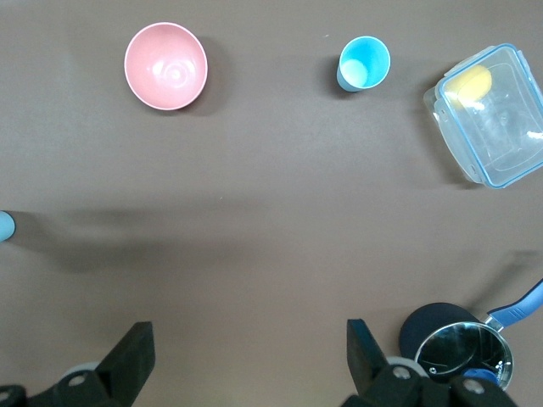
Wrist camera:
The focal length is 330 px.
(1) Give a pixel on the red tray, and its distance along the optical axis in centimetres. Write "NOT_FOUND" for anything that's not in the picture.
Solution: NOT_FOUND
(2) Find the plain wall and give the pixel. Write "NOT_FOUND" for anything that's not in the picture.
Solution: NOT_FOUND
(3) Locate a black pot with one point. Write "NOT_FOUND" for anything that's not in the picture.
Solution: column 454, row 346
